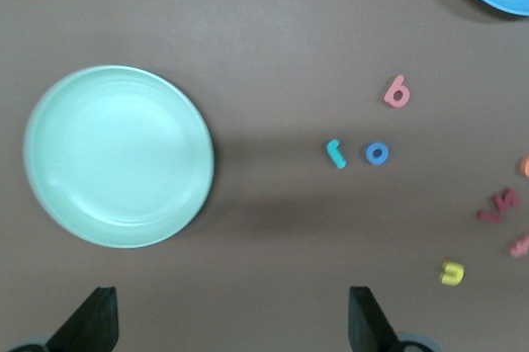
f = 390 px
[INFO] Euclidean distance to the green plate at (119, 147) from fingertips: 31.1 cm
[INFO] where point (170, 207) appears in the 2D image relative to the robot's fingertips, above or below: above
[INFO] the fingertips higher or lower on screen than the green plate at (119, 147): lower
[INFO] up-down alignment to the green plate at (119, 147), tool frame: up by 3.8 cm
